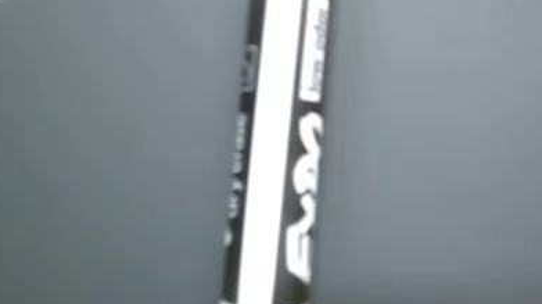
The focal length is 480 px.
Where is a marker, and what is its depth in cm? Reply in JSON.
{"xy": [276, 163], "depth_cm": 9.2}
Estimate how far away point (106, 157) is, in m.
0.136
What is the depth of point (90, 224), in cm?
13.5
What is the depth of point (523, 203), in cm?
9.7
